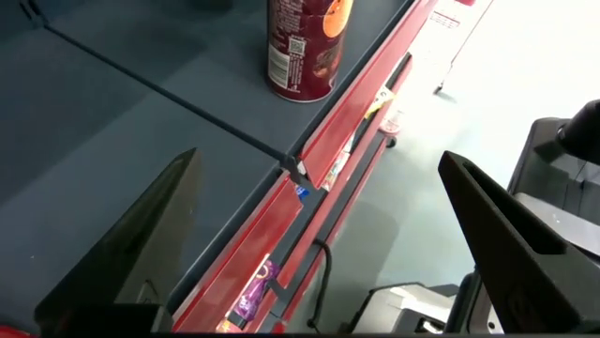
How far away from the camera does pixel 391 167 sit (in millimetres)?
1431

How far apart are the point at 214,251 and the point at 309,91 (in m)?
0.155

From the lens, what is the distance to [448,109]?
1.704 m

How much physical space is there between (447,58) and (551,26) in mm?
1081

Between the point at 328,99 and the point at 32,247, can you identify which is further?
the point at 328,99

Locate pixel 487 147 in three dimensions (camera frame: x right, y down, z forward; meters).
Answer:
(0.970, -0.149, 1.590)

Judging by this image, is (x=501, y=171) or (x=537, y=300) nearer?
(x=537, y=300)

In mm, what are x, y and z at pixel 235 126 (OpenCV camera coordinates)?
(-53, -42, 261)

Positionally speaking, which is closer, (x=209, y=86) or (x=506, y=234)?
(x=506, y=234)

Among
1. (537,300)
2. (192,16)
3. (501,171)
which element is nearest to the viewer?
(537,300)

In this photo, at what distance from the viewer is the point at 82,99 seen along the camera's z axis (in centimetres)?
26.3

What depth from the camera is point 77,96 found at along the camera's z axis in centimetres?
26.3

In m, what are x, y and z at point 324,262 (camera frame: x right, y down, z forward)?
(0.090, 0.302, 1.098)

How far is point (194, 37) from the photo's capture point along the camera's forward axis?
1.050ft

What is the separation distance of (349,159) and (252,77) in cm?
52.7

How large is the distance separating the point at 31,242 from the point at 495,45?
2.501 metres

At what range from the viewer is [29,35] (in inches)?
11.77

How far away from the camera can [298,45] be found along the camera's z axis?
0.234 meters

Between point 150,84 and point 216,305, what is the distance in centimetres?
20.2

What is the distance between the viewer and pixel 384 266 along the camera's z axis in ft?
3.832

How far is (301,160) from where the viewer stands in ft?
0.827

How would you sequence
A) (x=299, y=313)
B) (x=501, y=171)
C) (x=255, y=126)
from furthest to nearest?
1. (x=501, y=171)
2. (x=299, y=313)
3. (x=255, y=126)

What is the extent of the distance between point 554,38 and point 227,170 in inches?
97.51
